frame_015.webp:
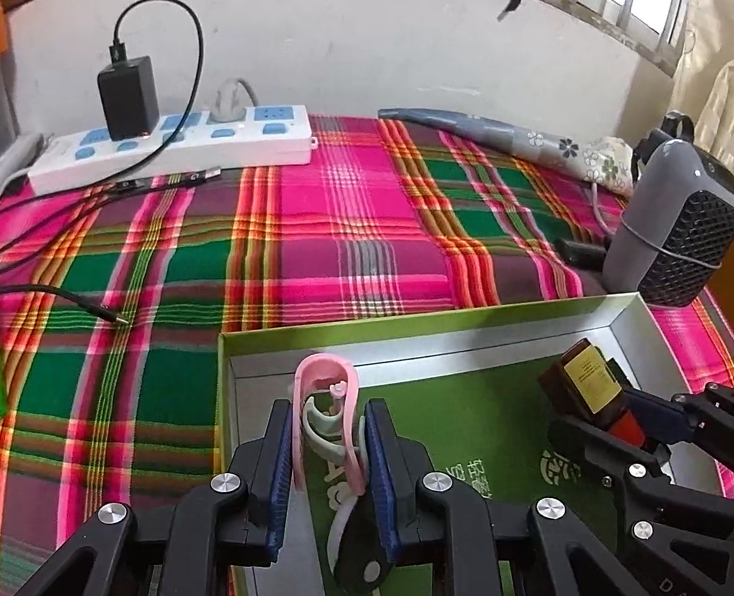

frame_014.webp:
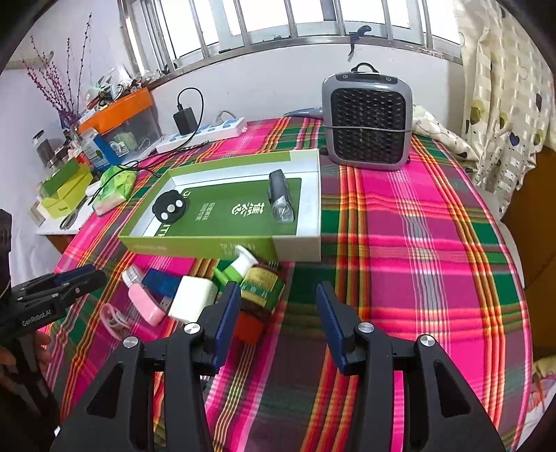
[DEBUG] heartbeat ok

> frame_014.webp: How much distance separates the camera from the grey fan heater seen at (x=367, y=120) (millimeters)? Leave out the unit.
215
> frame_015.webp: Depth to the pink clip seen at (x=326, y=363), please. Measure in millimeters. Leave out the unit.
123
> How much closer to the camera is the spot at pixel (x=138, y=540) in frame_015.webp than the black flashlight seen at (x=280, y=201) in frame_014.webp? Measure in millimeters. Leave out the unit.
154
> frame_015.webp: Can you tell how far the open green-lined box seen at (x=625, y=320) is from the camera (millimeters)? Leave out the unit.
202
